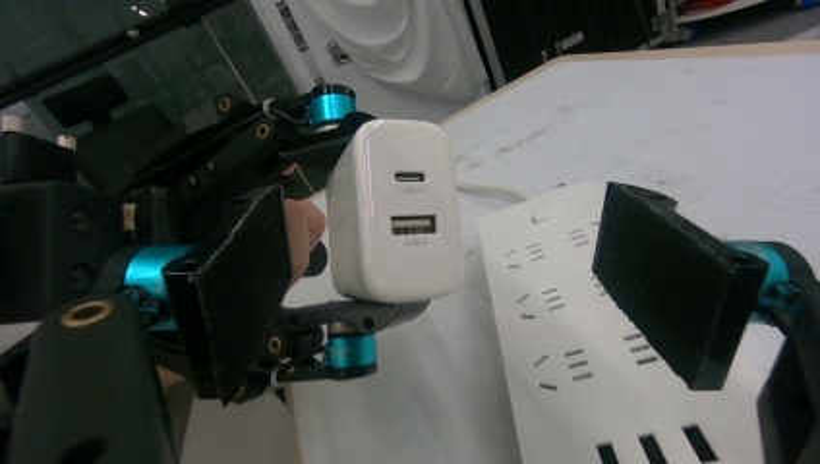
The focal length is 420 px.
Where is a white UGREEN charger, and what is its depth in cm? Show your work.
Position in the image: (393, 225)
Endpoints: (387, 120), (399, 303)
Apparent size = √((399 − 387)² + (303 − 120)²) = 183 px
True size ≈ 4.6 cm
Depth = focal length × true size ÷ apparent size = 420 × 4.6 ÷ 183 = 10.6 cm
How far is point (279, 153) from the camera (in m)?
0.149
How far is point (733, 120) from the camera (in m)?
0.325
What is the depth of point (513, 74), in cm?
191.6
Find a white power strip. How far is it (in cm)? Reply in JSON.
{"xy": [608, 410], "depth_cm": 15.4}
